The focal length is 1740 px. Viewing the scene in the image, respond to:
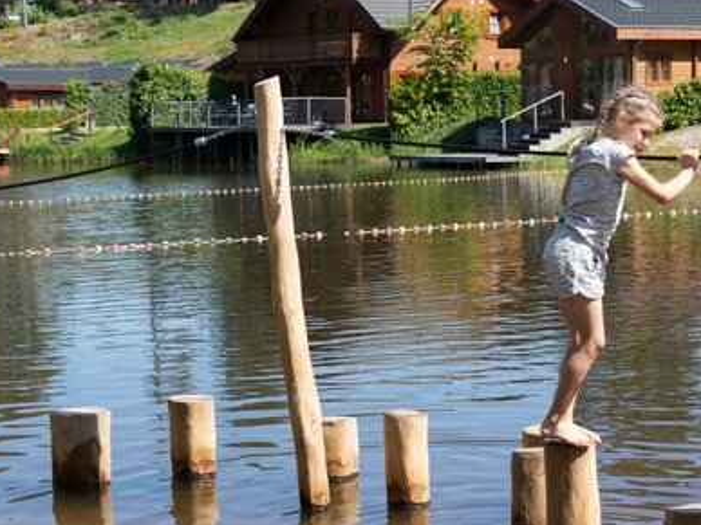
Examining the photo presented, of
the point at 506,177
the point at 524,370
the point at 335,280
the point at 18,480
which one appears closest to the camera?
the point at 18,480

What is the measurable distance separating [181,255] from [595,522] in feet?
65.5

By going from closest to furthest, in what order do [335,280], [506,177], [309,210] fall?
[335,280] → [309,210] → [506,177]

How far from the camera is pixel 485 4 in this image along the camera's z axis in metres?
74.3

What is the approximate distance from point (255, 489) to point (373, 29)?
201ft

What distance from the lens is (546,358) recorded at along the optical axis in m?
16.7

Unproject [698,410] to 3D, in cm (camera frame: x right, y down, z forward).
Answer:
(279, 119, 1394)

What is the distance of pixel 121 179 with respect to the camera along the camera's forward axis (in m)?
57.3

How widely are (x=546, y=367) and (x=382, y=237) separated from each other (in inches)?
587

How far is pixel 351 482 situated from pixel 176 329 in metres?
8.45

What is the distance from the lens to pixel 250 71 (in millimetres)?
78702

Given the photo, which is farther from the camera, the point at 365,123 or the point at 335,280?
the point at 365,123

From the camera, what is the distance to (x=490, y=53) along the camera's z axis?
73605 mm

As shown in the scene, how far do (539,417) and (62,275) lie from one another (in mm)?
13358

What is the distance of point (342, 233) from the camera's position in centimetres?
3218

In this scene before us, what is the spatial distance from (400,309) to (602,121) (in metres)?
12.0

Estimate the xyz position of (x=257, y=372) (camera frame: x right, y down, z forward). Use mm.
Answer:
(-881, 1043, 16498)

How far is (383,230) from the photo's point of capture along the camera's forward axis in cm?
3220

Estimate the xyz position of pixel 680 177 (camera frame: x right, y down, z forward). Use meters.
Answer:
(1.64, -0.42, 8.67)

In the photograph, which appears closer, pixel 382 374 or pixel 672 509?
pixel 672 509

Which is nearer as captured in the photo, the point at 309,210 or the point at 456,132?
the point at 309,210

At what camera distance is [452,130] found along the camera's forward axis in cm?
6318

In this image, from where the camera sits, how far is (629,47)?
2311 inches
